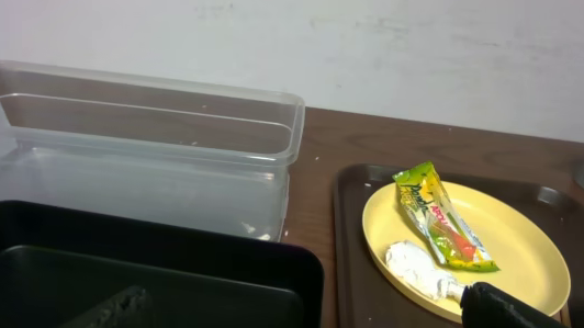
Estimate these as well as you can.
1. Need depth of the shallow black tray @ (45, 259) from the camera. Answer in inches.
Approximately 11.2 in.
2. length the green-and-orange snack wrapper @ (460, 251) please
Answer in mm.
About 121 mm, I think.
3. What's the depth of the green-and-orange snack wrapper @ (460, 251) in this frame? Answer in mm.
It's 323 mm away.
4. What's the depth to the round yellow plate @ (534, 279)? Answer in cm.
31.9 cm.
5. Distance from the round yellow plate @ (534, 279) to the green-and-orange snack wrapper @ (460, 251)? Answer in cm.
Straight line: 7.0 cm.
